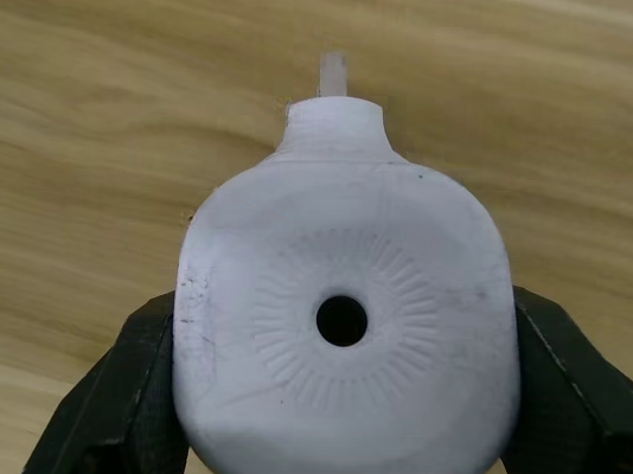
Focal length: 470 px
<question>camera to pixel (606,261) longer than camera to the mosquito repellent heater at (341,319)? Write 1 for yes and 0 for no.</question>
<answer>1</answer>
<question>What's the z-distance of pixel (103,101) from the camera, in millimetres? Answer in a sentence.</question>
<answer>The estimated depth of pixel (103,101) from the camera is 127 mm.</answer>
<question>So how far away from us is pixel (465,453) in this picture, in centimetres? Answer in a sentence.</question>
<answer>In this image, the depth of pixel (465,453) is roughly 6.9 cm.</answer>
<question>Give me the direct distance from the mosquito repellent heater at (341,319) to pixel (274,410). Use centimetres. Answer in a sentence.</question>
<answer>A string stretched from the mosquito repellent heater at (341,319) to pixel (274,410) would measure 1.8 cm.</answer>
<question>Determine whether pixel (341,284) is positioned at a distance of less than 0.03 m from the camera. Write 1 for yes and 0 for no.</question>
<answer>0</answer>
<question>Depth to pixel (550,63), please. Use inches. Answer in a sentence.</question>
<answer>Measured from the camera, pixel (550,63) is 5.4 in away.</answer>
